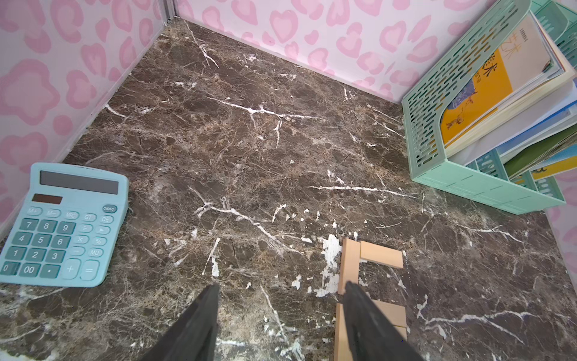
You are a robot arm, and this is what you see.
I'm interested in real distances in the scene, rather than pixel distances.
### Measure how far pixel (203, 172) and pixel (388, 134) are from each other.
18.1 inches.

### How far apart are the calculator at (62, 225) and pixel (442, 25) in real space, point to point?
30.2 inches.

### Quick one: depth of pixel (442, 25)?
17.5 inches.

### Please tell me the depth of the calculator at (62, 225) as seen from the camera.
10.5 inches.

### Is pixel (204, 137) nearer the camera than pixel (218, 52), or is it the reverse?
Pixel (204, 137).

